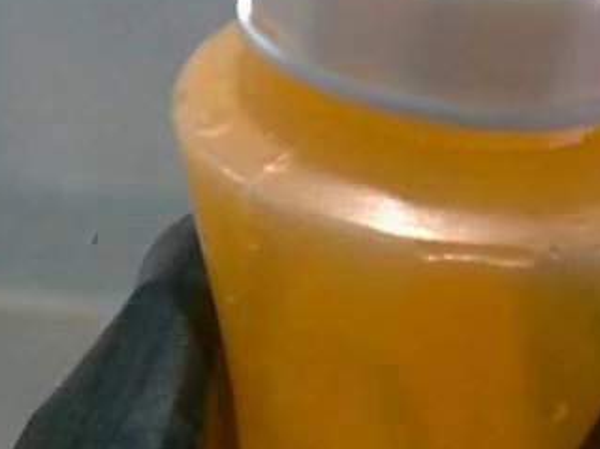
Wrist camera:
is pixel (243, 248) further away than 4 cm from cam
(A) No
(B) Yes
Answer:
B
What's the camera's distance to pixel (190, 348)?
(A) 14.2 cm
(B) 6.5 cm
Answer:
B
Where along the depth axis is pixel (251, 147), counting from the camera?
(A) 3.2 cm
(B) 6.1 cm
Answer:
B
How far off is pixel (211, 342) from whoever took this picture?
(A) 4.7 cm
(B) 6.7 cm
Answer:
B
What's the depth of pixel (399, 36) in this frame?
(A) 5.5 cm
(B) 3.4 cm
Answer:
A
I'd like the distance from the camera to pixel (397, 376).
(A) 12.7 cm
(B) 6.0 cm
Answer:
B
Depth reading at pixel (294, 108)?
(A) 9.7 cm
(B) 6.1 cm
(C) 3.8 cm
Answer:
B
